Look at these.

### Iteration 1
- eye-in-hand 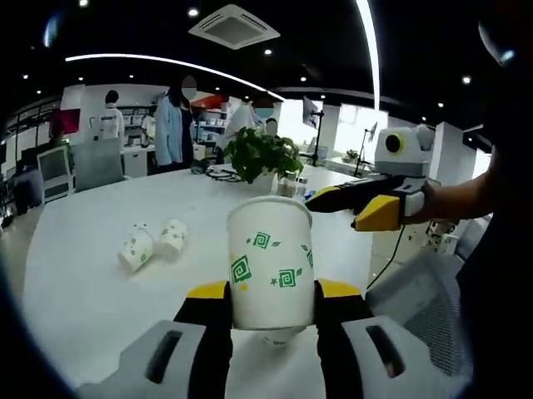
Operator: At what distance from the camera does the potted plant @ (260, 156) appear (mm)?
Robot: 742 millimeters.
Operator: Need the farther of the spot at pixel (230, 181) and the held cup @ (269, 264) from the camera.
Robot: The spot at pixel (230, 181).
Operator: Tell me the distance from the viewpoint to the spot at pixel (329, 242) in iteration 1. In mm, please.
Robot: 508 millimeters.

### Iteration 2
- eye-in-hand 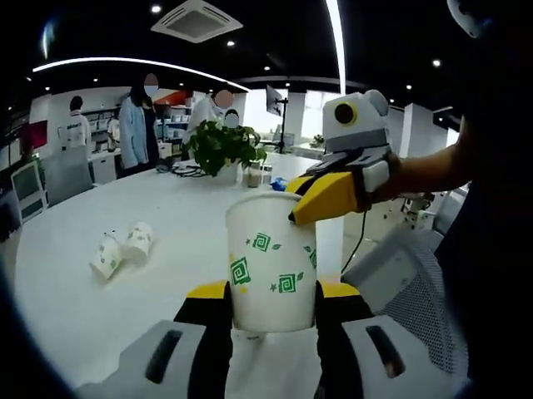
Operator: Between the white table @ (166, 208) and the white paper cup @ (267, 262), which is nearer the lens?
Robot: The white paper cup.
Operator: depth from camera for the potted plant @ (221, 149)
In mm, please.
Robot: 711 millimeters.
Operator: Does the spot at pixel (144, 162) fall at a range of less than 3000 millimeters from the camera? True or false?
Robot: True.
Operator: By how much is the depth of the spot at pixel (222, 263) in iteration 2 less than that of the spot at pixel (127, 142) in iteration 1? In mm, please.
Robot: 3028 millimeters.
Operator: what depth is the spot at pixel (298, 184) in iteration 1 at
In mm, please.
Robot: 873 millimeters.
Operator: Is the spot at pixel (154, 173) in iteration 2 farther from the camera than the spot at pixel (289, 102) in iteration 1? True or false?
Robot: False.
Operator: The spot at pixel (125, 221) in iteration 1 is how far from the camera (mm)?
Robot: 426 millimeters.
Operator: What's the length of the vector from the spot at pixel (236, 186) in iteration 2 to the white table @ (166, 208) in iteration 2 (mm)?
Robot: 365 millimeters.
